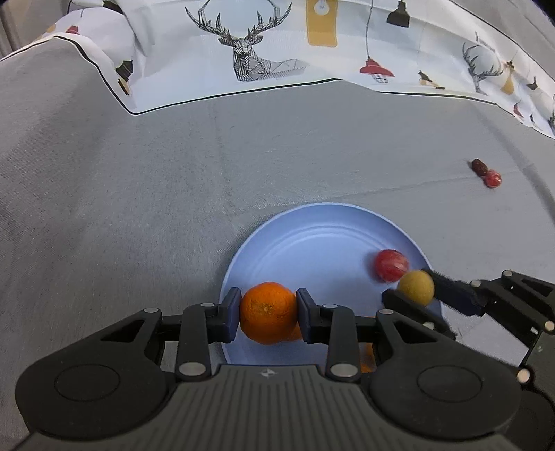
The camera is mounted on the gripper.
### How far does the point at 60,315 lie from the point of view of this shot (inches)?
about 5.5 in

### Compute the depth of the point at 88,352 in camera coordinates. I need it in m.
about 0.055 m

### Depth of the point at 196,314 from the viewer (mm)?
about 92 mm

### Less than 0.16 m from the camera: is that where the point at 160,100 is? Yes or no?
no

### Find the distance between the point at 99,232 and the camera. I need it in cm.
about 20.4 cm

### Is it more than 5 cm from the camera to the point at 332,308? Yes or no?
yes

